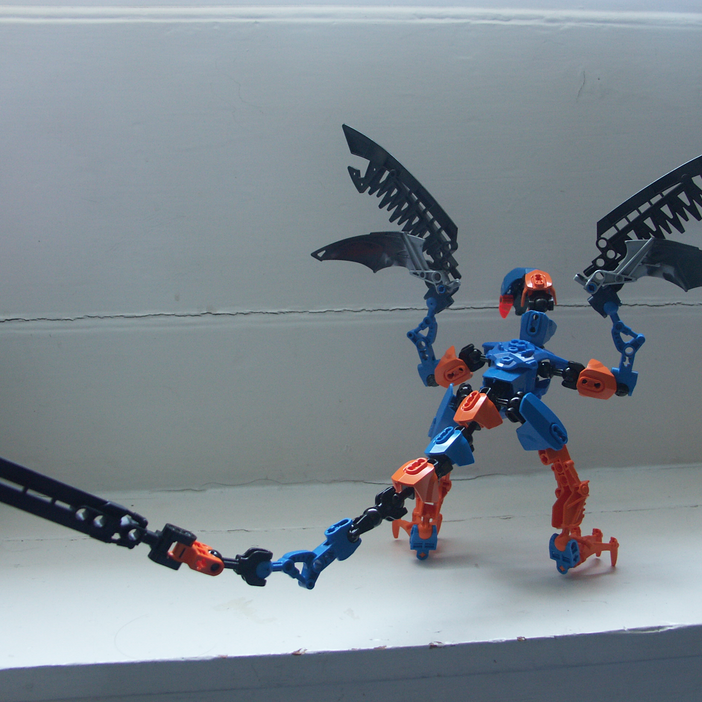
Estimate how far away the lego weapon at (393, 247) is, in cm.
51.2
